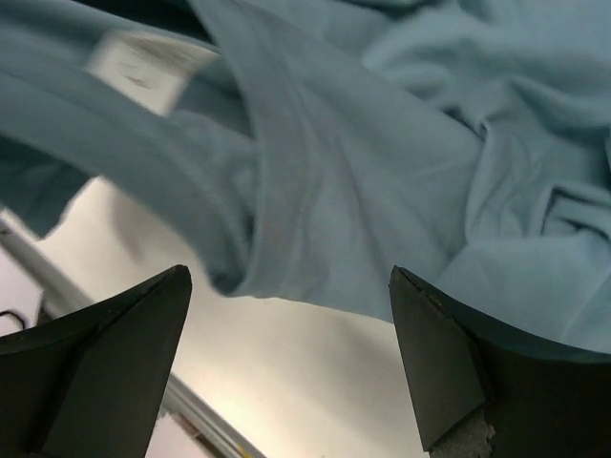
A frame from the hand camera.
The z-distance from the camera to the surface at column 456, row 345 is 8.7 centimeters.
The camera is separated from the surface at column 382, row 87 by 22.4 centimeters.
Between the surface at column 548, row 296 and the surface at column 164, row 243, the distance is 31.5 centimeters.
